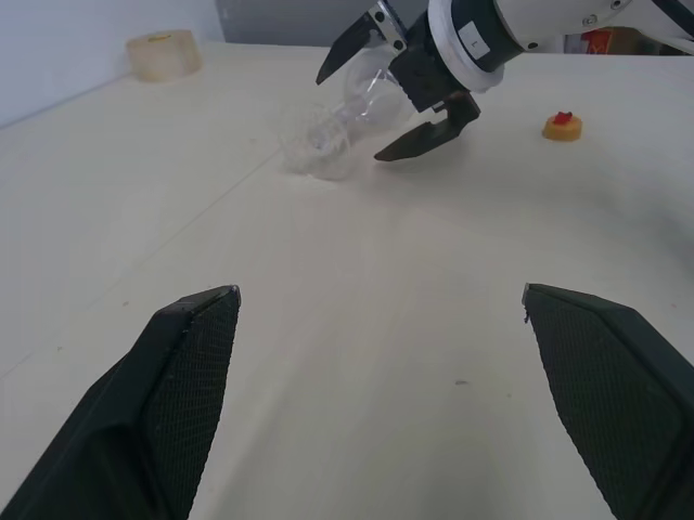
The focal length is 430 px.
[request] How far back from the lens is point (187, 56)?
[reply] around 63.1 centimeters
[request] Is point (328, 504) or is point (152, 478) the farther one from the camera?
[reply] point (328, 504)
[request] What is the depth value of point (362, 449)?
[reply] around 18.5 centimeters
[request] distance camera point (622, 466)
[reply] around 6.8 centimeters
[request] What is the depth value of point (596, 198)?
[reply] around 31.0 centimeters
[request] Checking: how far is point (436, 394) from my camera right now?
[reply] around 20.1 centimeters
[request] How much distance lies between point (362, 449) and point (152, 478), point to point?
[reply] around 13.9 centimeters
